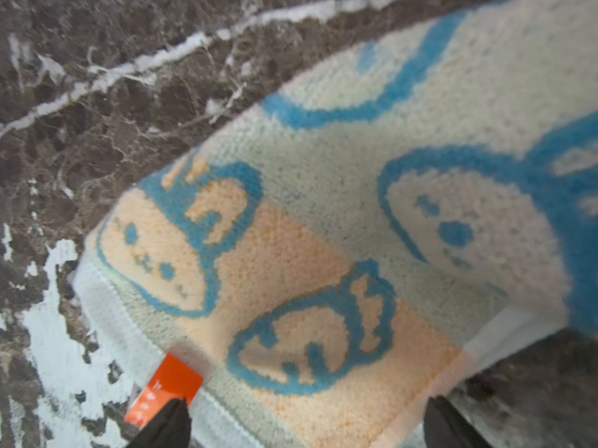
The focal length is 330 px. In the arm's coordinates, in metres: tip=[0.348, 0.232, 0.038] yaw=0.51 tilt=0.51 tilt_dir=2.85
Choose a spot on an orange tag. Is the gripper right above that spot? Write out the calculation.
Orange tag: at (172, 380)
Where the gripper would land: (326, 371)
Gap right in the picture: about -0.067 m
Gap up in the picture: about -0.013 m
Picture right, in the arm's axes = (cos(yaw), sin(yaw)) = (cos(0.51), sin(0.51)) = (0.873, 0.488)
Picture up, in the arm's axes = (-sin(yaw), cos(yaw)) = (-0.488, 0.873)
Move = gap right * picture right + gap up * picture up = -0.067 * (0.873, 0.488) + (-0.013) * (-0.488, 0.873) = (-0.052, -0.044) m
New position = tip + move = (0.348, 0.232) + (-0.052, -0.044) = (0.296, 0.188) m
Length of the move = sqrt((-0.052)^2 + (-0.044)^2) = 0.068 m
Lined up (within 0.02 m)? 0.068 >= 0.02, so no
